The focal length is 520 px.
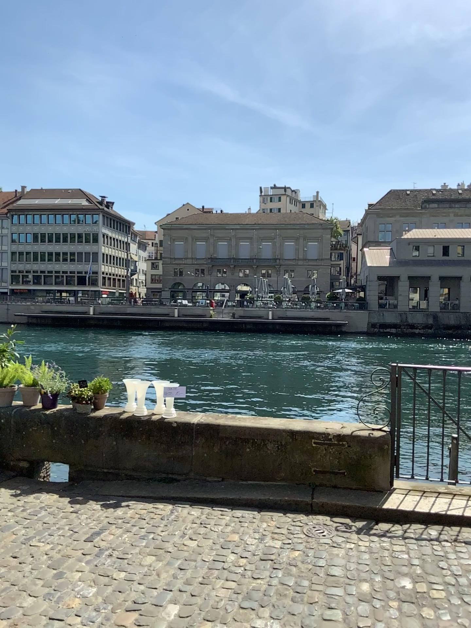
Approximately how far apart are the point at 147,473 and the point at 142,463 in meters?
0.10

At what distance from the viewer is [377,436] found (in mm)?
4379

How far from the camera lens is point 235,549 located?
3.32m

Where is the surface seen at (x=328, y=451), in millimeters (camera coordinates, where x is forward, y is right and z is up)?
(4426, 781, -1179)

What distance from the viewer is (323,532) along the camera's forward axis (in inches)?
141

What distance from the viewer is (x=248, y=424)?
4605 millimetres

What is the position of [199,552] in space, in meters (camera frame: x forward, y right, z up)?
(3.30, -0.24, -1.51)

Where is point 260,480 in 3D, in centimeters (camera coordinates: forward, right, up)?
(451, 20, -145)

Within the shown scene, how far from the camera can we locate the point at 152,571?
3037 mm

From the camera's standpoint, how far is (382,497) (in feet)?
13.9

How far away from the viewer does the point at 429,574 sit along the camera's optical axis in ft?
9.90

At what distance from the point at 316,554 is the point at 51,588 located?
1.56 m

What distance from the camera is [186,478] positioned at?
4652mm

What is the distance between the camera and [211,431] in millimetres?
4648
